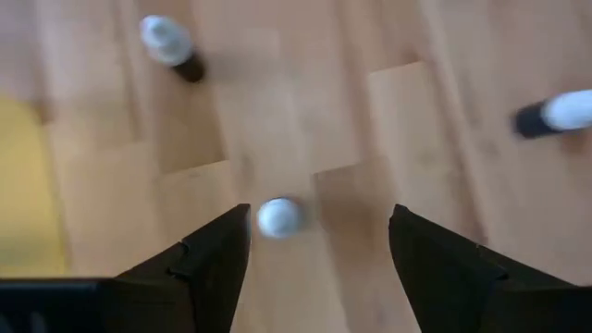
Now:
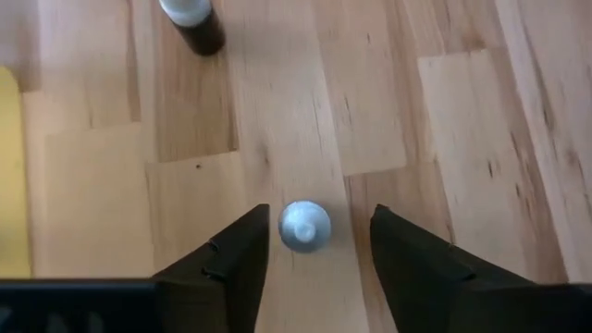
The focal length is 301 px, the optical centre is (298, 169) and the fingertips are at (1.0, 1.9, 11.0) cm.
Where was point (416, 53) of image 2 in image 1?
[365, 68]
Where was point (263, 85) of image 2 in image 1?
[242, 103]
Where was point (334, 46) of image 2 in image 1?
[296, 67]
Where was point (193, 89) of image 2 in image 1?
[184, 111]
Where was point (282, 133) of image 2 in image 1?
[259, 142]
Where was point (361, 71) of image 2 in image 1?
[319, 86]
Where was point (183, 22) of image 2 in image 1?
[171, 63]
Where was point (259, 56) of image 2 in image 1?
[237, 79]
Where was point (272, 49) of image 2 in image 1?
[247, 73]
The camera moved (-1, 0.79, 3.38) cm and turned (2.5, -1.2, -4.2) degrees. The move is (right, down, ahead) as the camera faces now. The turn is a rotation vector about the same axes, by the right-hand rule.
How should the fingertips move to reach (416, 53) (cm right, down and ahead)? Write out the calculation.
In image 1: (365, 68)
Lens distortion: small
Corrected for the turn = (365, 68) rotated by (-2.5, 1.2, 4.2) degrees = (377, 87)
Shift in x = 377 - 416 = -39 px
Pixels from centre = 377 - 298 = 79 px
Depth = (focal length · move right - pixels from centre · move ahead) / shift = (301 · (-1) - 79 · 3.38) / (-39) = (-301 - 267.02) / (-39) = -568.02 / (-39) = 14.6 cm
Right of the camera = (x - centre x) · depth / focal length = (416 - 298) · 14.6 / 301 = 5.7 cm
Down from the camera = (y - centre y) · depth / focal length = (53 - 169) · 14.6 / 301 = -5.6 cm
Offset = (right, down, depth) - fingertips = (5.7, -5.6, 14.6) - (1.0, 1.9, 11.0) = (4.7, -7.5, 3.6) cm
Between the fingers? no
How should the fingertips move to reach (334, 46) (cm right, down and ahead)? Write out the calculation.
In image 1: (296, 67)
Lens distortion: small
Corrected for the turn = (296, 67) rotated by (-2.5, 1.2, 4.2) degrees = (309, 82)
Shift in y = 82 - 46 = 36 px
Pixels from centre = 82 - 169 = -87 px
Depth = (focal length · move down - pixels from centre · move ahead) / shift = (301 · 0.79 - (-87) · 3.38) / 36 = (237.79 - (-294.06)) / 36 = 531.85 / 36 = 14.8 cm
Right of the camera = (x - centre x) · depth / focal length = (334 - 298) · 14.8 / 301 = 1.8 cm
Down from the camera = (y - centre y) · depth / focal length = (46 - 169) · 14.8 / 301 = -6.0 cm
Offset = (right, down, depth) - fingertips = (1.8, -6.0, 14.8) - (1.0, 1.9, 11.0) = (0.8, -7.9, 3.8) cm
Between the fingers? no
